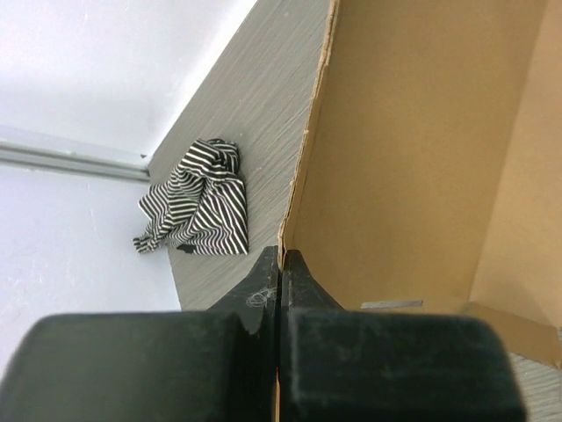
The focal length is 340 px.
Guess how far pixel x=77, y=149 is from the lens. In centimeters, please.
Around 65.4 centimeters.
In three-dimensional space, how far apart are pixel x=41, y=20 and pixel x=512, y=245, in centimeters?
I get 60.5 centimeters.
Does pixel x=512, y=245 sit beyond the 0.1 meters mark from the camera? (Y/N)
Y.
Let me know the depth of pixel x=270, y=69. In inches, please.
The depth is 18.7 inches.
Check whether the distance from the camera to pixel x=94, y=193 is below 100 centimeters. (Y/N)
Y.
